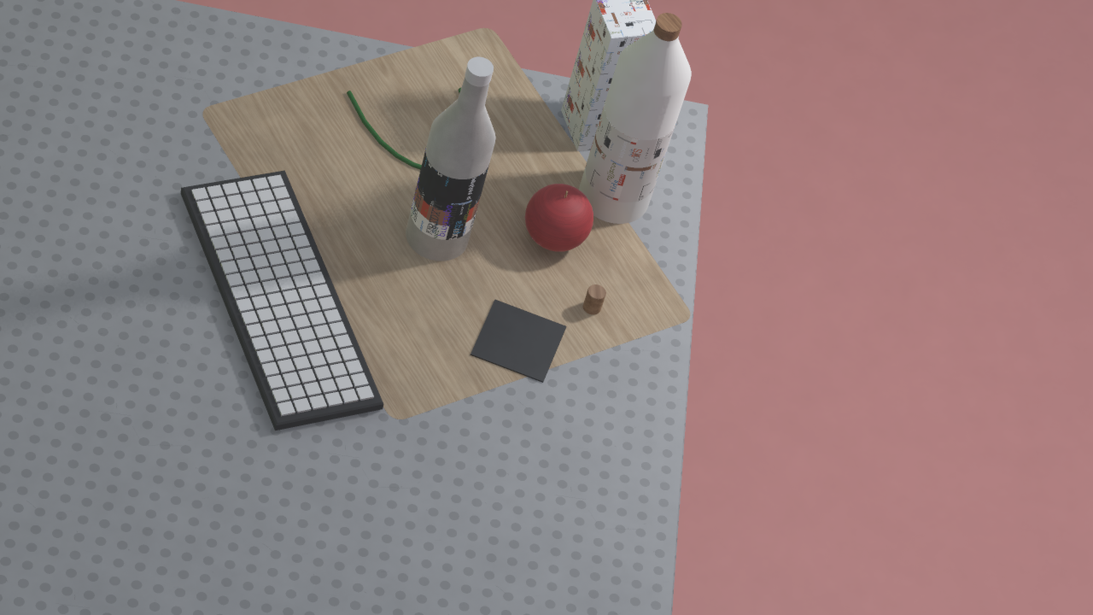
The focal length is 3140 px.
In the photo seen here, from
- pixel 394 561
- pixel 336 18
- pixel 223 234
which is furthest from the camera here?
pixel 336 18

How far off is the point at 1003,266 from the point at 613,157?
4.626ft

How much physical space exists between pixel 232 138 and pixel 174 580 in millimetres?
645

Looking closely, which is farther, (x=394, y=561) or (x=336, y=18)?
(x=336, y=18)

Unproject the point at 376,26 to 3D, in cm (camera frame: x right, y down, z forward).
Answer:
(-27.3, -45.2, 506.5)

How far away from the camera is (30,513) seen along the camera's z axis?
3.414 metres

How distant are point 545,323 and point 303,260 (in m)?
0.294

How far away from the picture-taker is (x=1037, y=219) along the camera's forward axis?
5079 millimetres

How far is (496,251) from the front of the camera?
12.378ft

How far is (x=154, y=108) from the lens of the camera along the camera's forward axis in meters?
3.811

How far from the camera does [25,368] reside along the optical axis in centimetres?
353.3

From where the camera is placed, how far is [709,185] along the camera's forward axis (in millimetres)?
4988

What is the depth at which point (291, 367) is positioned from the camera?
3584 mm

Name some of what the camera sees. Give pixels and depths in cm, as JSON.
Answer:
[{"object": "tile", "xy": [518, 341], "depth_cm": 369.1}, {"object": "cylinder", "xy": [594, 299], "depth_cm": 371.7}]

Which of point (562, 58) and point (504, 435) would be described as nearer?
point (504, 435)

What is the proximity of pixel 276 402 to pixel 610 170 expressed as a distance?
51.8 cm

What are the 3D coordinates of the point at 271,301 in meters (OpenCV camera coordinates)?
(-0.318, -0.006, 3.638)

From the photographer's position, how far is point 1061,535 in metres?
4.684
